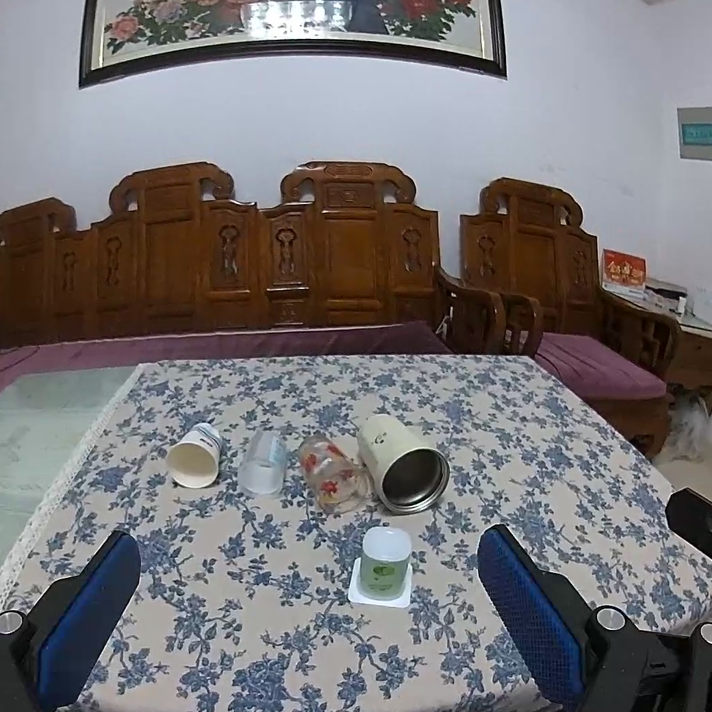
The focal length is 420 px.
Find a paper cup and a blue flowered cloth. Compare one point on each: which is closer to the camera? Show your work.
Paper cup: pixel (195, 456), depth ≈ 53.6 cm
Blue flowered cloth: pixel (284, 646), depth ≈ 34.1 cm
Compare the depths: 34.1 < 53.6
Closer: blue flowered cloth
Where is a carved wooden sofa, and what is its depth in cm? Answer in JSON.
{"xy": [243, 270], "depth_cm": 153.1}
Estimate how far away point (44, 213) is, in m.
1.422
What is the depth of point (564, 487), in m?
0.529
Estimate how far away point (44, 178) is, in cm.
137.5
